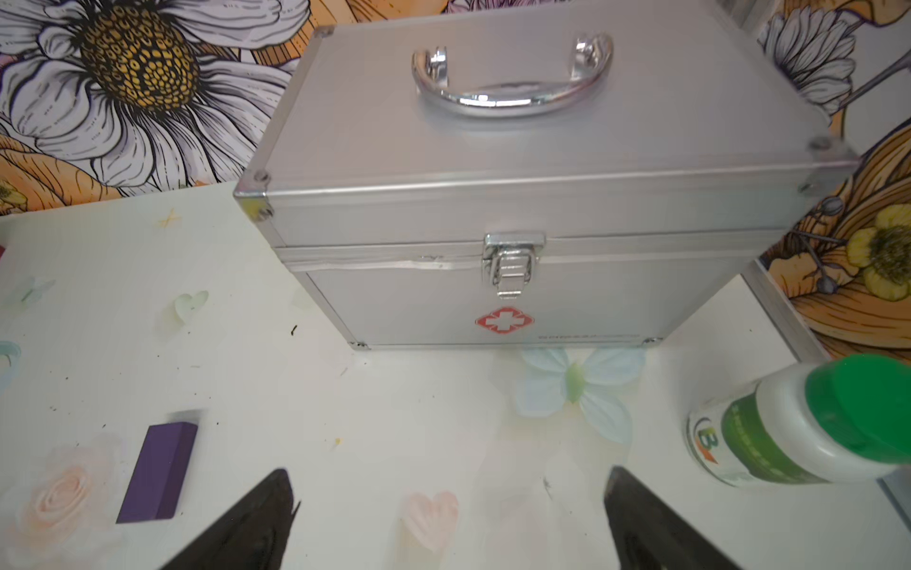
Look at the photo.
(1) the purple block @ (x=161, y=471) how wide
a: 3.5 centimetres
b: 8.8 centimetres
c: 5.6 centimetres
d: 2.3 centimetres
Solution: a
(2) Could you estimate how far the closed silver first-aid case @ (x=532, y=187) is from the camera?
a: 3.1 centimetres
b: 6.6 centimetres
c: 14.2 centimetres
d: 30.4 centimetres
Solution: c
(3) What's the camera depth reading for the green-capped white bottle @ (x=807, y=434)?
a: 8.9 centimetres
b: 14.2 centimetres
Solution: b
